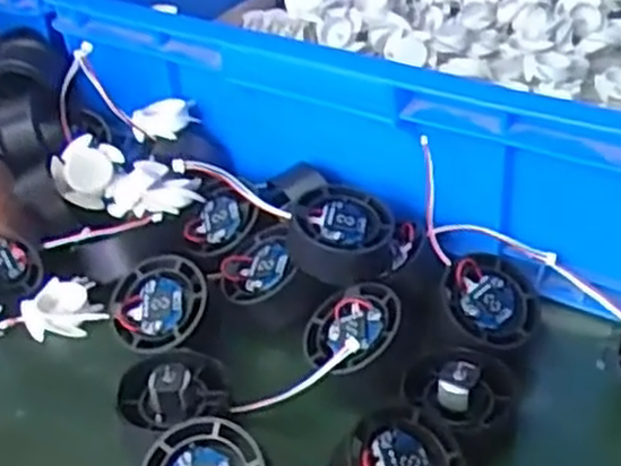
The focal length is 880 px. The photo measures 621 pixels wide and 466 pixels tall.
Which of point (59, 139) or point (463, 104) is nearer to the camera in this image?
point (463, 104)

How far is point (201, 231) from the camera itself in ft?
1.671

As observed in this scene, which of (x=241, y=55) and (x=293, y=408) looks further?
(x=241, y=55)

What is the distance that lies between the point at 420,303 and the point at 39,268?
0.706 ft

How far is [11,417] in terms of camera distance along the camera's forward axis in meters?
0.446

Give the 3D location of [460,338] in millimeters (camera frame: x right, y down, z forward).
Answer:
(73, 51, 423)

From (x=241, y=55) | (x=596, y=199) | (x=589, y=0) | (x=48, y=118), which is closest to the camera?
(x=596, y=199)

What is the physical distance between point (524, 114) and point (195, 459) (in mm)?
223

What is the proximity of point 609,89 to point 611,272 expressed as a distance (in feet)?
0.797

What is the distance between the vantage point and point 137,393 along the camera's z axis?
42.3 centimetres

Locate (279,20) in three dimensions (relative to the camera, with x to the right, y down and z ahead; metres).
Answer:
(-0.025, -0.171, 0.709)

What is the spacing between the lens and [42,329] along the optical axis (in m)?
0.482

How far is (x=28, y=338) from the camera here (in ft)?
1.576

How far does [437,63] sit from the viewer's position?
681mm

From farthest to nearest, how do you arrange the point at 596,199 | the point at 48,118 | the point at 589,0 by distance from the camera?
the point at 589,0 → the point at 48,118 → the point at 596,199

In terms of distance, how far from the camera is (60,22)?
0.569 meters

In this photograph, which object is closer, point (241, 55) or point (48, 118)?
point (241, 55)

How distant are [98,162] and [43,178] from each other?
0.033m

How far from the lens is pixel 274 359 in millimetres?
488

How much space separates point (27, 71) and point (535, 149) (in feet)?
1.063

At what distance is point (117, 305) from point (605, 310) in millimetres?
255

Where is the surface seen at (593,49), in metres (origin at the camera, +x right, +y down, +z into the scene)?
(0.223, -0.145, 0.683)

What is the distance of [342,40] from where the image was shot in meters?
0.696
